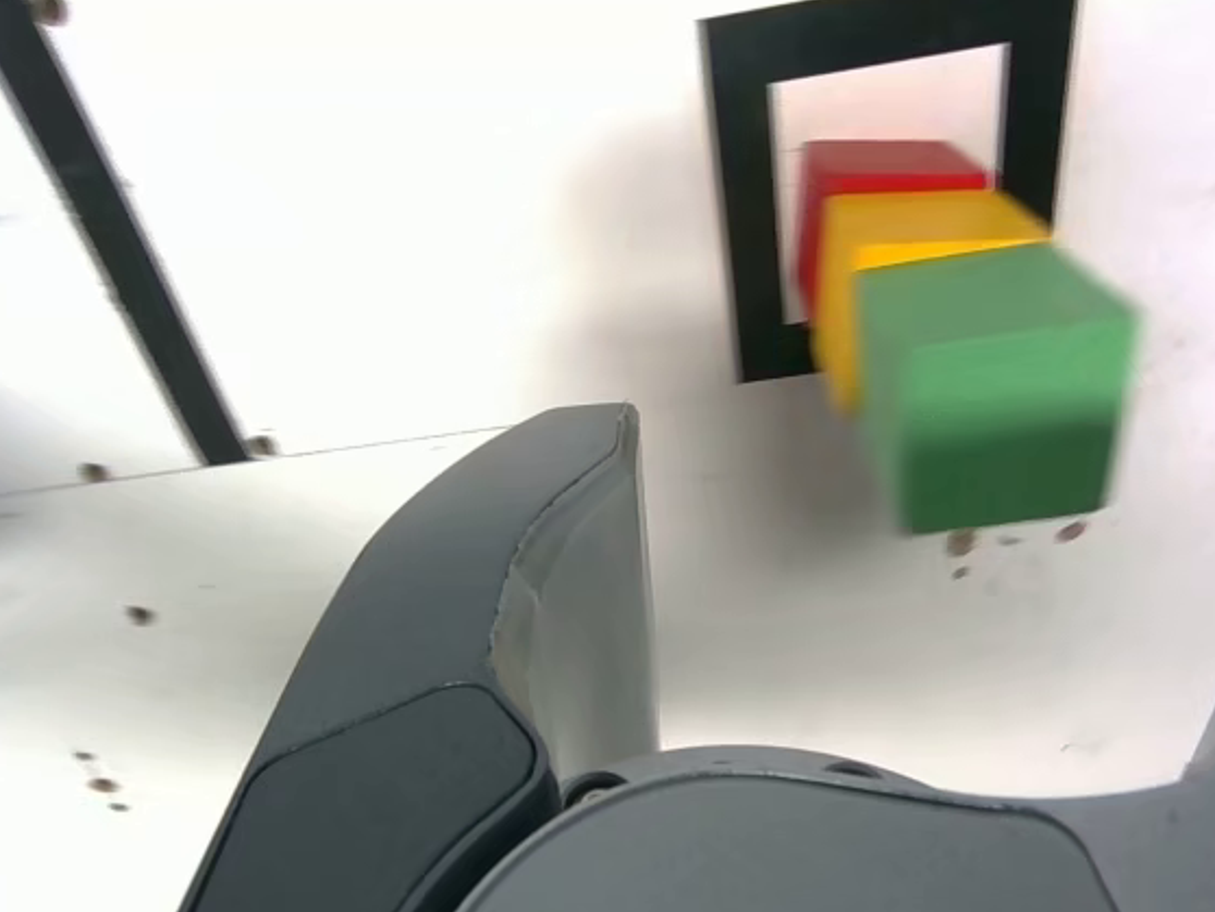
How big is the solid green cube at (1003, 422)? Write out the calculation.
Physical size ≈ 5.3 cm
Edge pixels: (983, 253), (1016, 520)
Size in pixels = √((1016 - 983)² + (520 - 253)²) = 269 px
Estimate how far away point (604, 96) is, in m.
0.231
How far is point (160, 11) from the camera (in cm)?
22.1
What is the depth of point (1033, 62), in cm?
22.5
